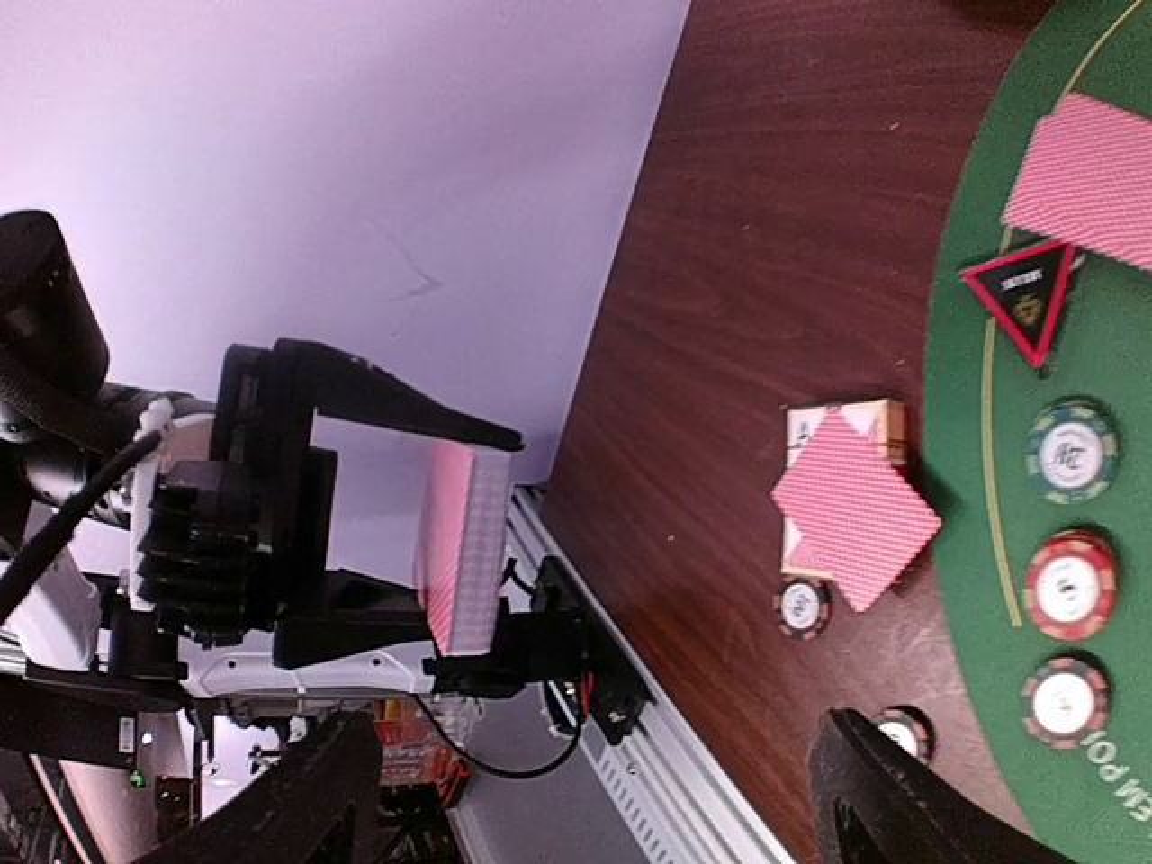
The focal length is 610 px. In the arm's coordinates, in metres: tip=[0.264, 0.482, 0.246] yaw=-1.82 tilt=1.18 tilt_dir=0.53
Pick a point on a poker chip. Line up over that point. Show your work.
Poker chip: pixel (1066, 692)
Spot straight below the gripper: (1040, 631)
Offset right in the picture: about 0.009 m
Offset up in the picture: about -0.028 m
Picture right, in the arm's axes = (cos(yaw), sin(yaw)) = (cos(-1.82), sin(-1.82)) = (-0.247, -0.969)
Picture up, in the arm's axes = (-sin(yaw), cos(yaw)) = (0.969, -0.247)
Move = offset right * picture right + offset up * picture up = 0.009 * (-0.247, -0.969) + (-0.028) * (0.969, -0.247) = (-0.029, -0.002) m
New position = tip + move = (0.264, 0.482) + (-0.029, -0.002) = (0.235, 0.480) m
Distance to move = sqrt((-0.029)^2 + (-0.002)^2) = 0.029 m
Lined up before the move (within 0.02 m)? 0.029 >= 0.02, so no
